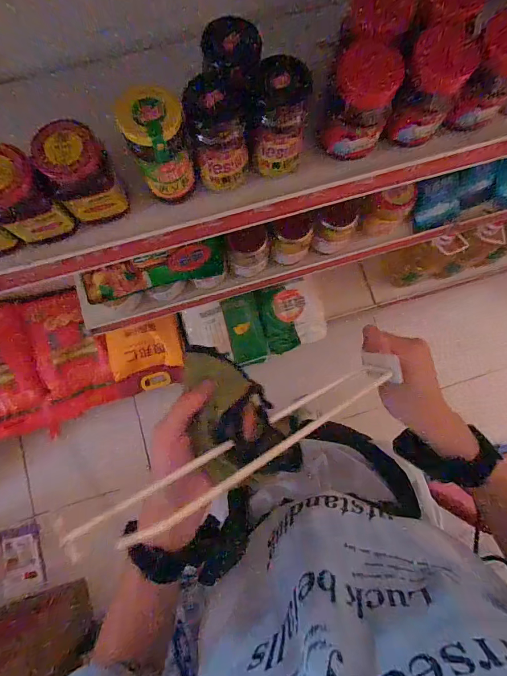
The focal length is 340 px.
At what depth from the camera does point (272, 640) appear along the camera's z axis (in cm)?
26.4

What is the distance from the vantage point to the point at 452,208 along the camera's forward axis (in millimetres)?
822

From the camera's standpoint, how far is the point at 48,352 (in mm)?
1204

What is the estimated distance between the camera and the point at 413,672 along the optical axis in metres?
0.203

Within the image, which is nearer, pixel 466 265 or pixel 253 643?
pixel 253 643

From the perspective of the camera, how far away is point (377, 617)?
24.9cm

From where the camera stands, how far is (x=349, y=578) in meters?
0.283

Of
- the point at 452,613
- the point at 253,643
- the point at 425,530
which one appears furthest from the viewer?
the point at 425,530

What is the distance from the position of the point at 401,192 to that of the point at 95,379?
1156 millimetres

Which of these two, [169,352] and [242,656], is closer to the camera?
[242,656]

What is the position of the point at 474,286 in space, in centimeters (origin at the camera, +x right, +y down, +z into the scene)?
(90.8, -20.9, 138.4)

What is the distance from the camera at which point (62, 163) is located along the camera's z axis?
1.192 ft

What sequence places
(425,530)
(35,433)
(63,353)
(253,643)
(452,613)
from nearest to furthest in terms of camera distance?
(452,613)
(253,643)
(425,530)
(63,353)
(35,433)

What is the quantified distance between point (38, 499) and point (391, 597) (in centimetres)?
173.3

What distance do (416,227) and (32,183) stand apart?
0.806 metres

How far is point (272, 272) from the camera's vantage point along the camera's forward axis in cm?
78.0

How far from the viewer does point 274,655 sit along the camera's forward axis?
250 millimetres

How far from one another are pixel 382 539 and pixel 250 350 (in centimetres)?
90.1

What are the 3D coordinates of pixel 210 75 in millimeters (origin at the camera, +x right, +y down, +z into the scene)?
(-48, -292, 375)

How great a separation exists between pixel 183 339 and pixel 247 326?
23.9cm

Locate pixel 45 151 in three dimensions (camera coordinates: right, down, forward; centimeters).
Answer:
(-21.9, -19.6, 35.5)

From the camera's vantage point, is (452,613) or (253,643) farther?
(253,643)

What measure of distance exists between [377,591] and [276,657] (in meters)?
0.093
